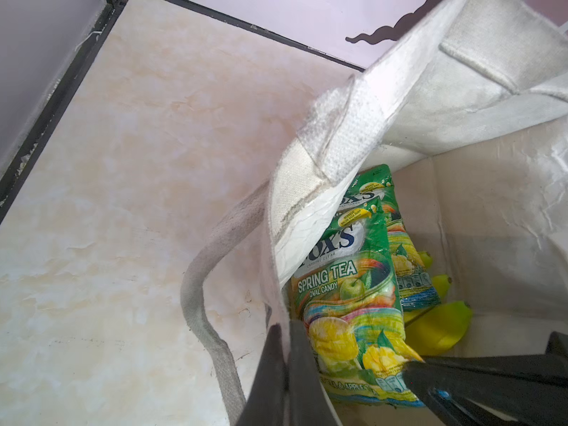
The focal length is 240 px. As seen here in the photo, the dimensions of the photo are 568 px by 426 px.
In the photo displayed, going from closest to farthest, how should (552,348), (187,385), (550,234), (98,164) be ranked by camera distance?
1. (552,348)
2. (550,234)
3. (187,385)
4. (98,164)

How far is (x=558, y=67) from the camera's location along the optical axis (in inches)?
4.91

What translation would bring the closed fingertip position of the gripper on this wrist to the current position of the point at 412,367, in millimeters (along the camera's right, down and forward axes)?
(82, 43, 57)

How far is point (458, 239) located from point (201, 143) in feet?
1.176

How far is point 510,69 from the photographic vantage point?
0.130m

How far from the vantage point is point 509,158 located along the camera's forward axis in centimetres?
20.2

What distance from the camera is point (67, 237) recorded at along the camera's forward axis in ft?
0.923

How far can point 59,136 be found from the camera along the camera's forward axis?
0.312m

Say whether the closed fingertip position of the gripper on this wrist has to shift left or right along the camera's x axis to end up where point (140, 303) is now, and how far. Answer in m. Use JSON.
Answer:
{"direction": "left", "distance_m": 0.168}

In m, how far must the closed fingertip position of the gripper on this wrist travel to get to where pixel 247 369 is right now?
0.239

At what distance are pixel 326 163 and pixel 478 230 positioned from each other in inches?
9.13

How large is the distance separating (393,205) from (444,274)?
0.317 feet

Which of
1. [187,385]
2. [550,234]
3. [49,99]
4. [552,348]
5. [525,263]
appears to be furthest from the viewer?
[49,99]

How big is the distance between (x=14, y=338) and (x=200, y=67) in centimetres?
40.9

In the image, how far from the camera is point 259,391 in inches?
2.57

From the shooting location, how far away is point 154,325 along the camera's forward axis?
0.279 m

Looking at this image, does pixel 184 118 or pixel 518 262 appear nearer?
pixel 518 262

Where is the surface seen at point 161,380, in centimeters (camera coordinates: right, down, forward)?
(-13.4, 17.2, 26.7)

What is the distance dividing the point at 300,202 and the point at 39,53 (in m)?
0.486

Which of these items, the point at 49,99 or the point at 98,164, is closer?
the point at 98,164

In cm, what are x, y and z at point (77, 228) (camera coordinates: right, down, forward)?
(-24.9, 1.7, 28.6)

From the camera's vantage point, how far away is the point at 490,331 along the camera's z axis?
24.4 cm

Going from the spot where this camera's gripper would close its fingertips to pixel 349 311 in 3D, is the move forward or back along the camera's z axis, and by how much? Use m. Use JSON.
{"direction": "forward", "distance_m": 0.116}

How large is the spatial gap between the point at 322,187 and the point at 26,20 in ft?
1.569

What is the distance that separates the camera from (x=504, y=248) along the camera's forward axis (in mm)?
227

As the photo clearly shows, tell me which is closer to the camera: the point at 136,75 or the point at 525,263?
the point at 525,263

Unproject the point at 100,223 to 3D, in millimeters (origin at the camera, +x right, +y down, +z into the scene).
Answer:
(-227, 12, 294)
